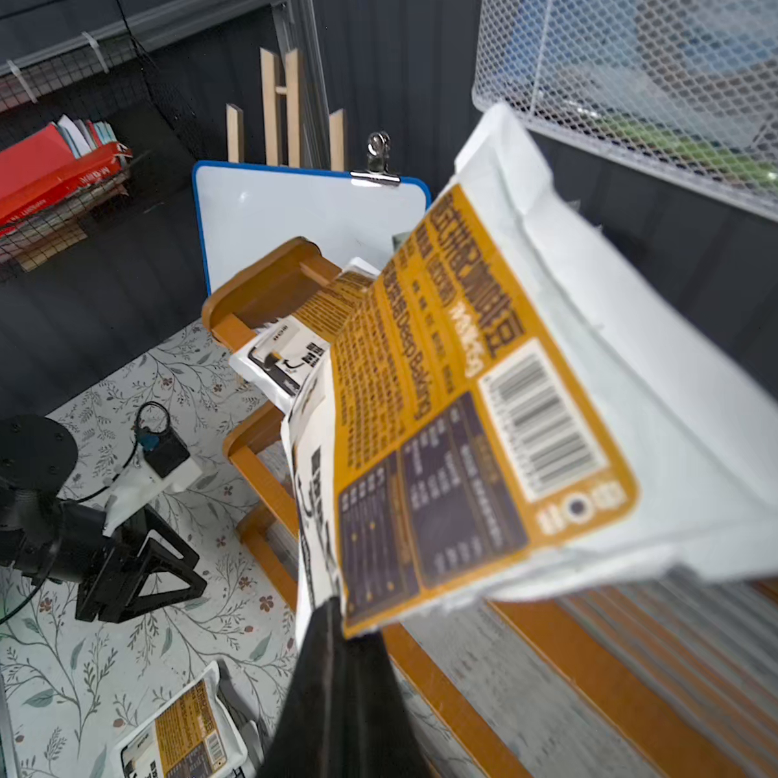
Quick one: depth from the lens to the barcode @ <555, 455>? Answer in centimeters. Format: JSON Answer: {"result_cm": 6.7}
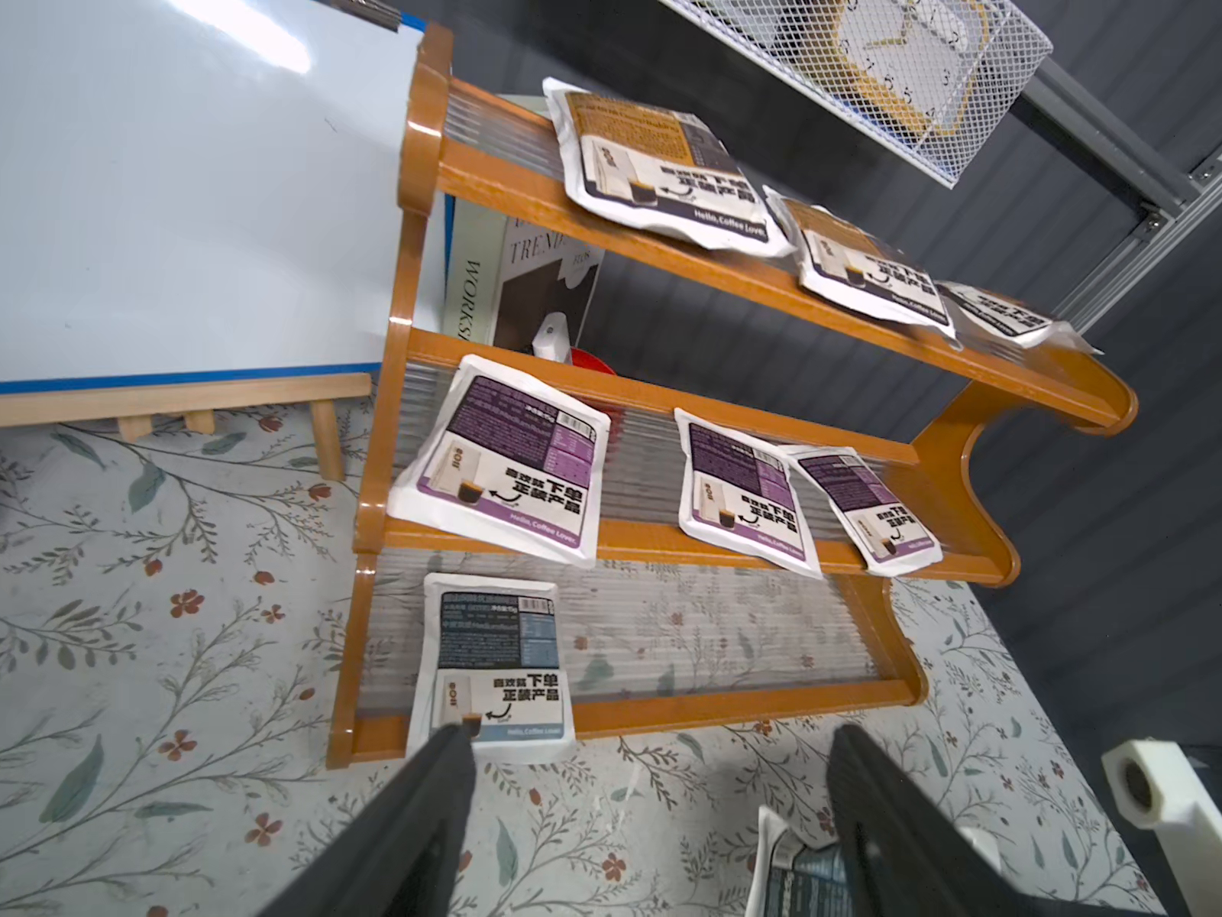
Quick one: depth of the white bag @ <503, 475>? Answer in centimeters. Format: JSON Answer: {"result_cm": 26.0}
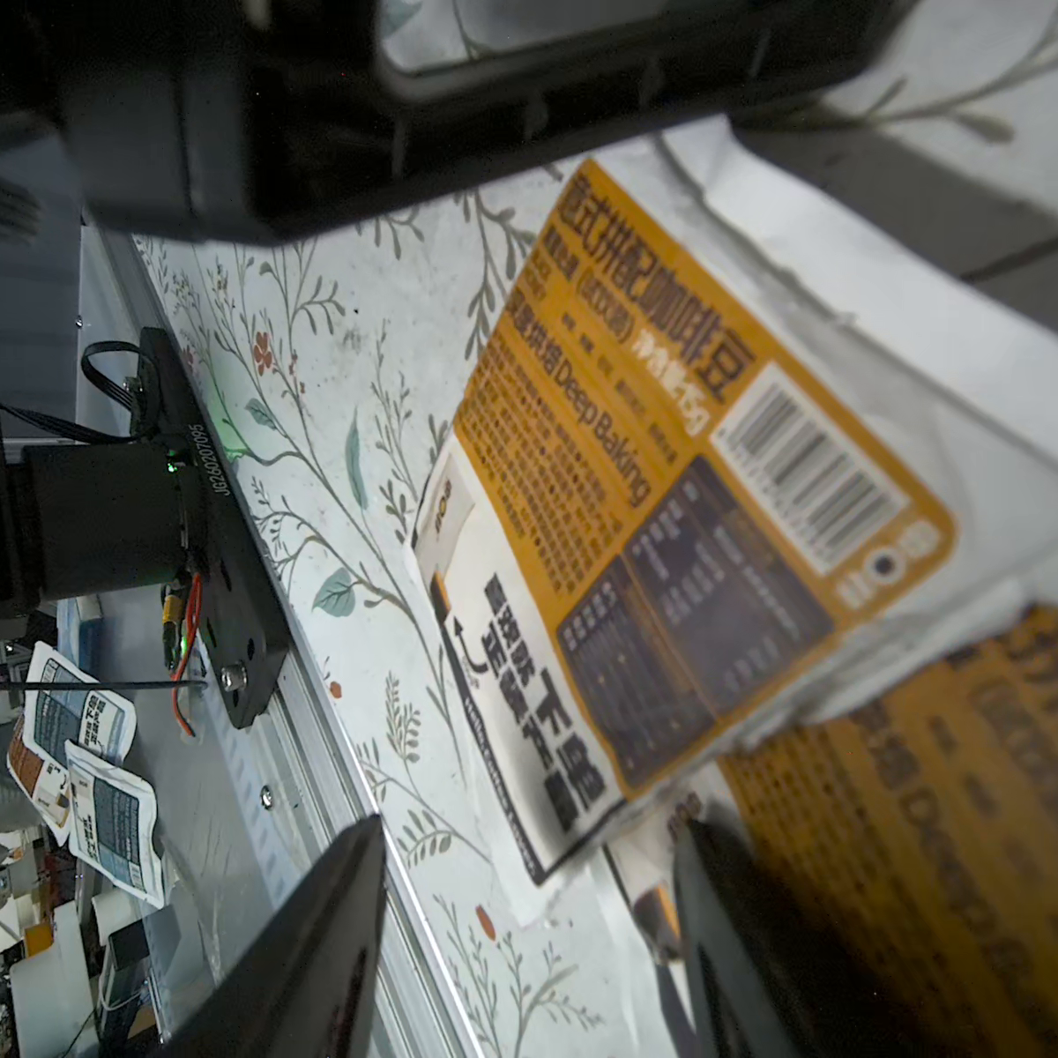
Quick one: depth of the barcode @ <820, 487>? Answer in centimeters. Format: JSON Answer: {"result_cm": 7.3}
